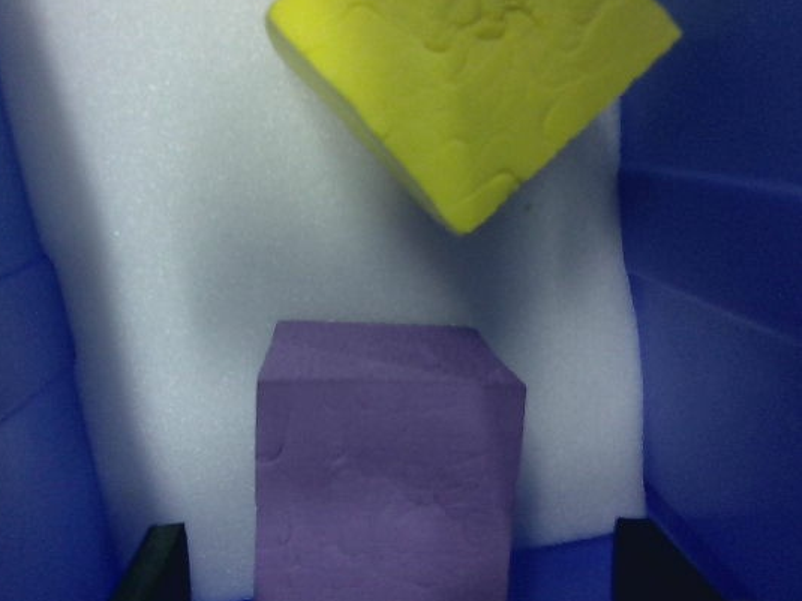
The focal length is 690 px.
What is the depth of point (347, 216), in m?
0.203
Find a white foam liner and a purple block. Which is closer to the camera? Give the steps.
White foam liner: pixel (158, 228), depth ≈ 20.2 cm
Purple block: pixel (381, 492), depth ≈ 15.8 cm
Comparison: 15.8 < 20.2
Closer: purple block
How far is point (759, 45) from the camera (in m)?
0.138
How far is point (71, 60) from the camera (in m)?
0.193
